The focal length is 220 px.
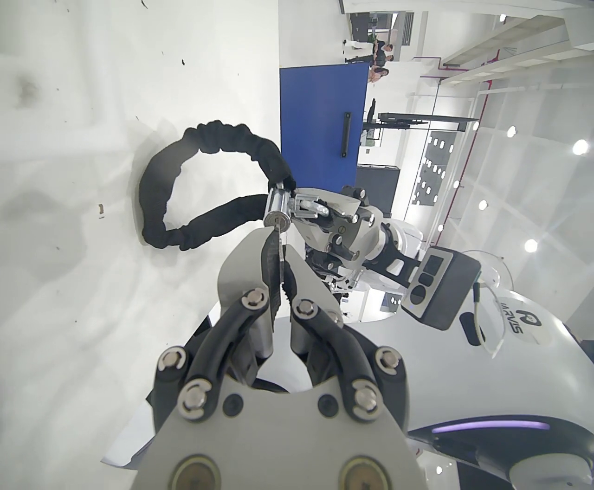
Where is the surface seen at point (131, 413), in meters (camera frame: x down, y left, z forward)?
(0.178, 0.165, 0.226)

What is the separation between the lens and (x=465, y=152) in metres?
5.210

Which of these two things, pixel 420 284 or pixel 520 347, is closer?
pixel 420 284

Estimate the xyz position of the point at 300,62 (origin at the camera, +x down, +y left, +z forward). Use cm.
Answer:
(-221.8, -19.9, 254.5)

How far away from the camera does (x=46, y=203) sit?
0.138m

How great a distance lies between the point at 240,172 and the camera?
407 mm

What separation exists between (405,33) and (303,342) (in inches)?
288.34

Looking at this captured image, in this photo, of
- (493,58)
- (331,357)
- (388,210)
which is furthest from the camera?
(493,58)

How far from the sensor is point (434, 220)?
6.039 m

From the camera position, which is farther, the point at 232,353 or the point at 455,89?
the point at 455,89

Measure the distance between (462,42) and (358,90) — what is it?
22.283ft

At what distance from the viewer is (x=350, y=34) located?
469.8cm

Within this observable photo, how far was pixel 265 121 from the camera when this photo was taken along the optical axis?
0.486 meters

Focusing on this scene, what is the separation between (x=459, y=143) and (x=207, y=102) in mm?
6975

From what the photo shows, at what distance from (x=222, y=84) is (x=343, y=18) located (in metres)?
6.117

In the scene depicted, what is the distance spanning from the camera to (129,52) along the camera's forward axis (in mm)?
174

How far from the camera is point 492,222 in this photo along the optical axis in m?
4.417

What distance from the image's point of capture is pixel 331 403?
60 mm

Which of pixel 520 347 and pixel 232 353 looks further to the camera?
pixel 520 347

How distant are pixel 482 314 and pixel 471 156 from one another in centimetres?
694.2

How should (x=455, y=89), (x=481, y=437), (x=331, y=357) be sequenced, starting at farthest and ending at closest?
(x=455, y=89)
(x=481, y=437)
(x=331, y=357)

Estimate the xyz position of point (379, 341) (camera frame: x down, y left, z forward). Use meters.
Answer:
(0.183, -0.188, 0.429)

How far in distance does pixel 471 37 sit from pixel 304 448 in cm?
764.5
